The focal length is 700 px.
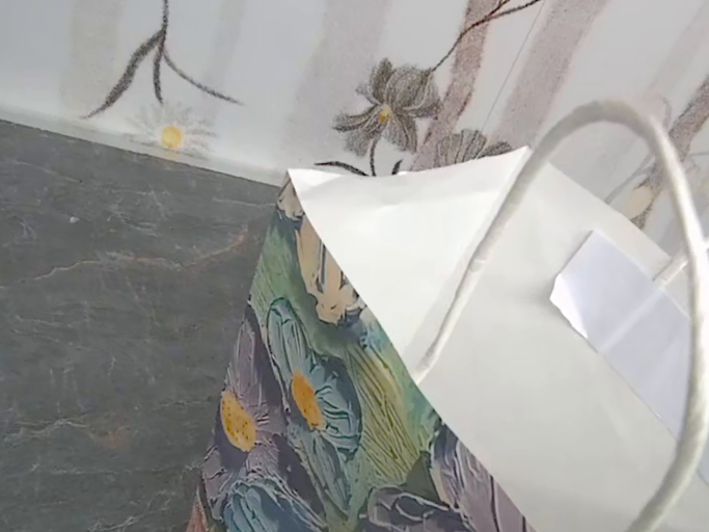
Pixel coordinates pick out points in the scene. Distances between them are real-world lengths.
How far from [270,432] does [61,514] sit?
0.189 metres

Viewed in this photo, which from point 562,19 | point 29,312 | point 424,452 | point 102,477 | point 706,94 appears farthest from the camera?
point 706,94

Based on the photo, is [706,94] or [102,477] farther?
[706,94]

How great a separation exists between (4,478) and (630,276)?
0.348 metres

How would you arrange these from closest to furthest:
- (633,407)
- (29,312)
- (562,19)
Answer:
(633,407)
(29,312)
(562,19)

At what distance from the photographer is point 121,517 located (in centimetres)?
39.8

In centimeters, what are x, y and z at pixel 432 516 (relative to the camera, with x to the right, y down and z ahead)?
(2.2, 6.7, 19.2)

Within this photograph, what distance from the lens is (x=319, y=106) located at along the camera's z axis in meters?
0.659

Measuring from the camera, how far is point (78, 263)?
51.4 cm

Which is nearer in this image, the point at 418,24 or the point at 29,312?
the point at 29,312

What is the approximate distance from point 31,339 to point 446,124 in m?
0.414

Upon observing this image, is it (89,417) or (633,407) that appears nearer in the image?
(633,407)

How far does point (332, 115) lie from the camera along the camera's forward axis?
2.186ft

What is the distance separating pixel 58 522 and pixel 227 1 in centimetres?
39.9

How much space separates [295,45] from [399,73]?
96mm

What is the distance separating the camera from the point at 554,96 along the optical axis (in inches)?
26.73

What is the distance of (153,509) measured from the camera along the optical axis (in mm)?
408

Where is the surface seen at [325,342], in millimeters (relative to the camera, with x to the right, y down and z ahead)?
(-9, 23, 215)

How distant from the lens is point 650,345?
0.920 ft

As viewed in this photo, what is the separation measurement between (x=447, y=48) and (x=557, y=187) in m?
0.387

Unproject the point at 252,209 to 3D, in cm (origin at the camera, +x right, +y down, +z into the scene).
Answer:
(-8.9, -4.4, 62.2)

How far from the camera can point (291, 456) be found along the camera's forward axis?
265 millimetres

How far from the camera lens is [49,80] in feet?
2.013
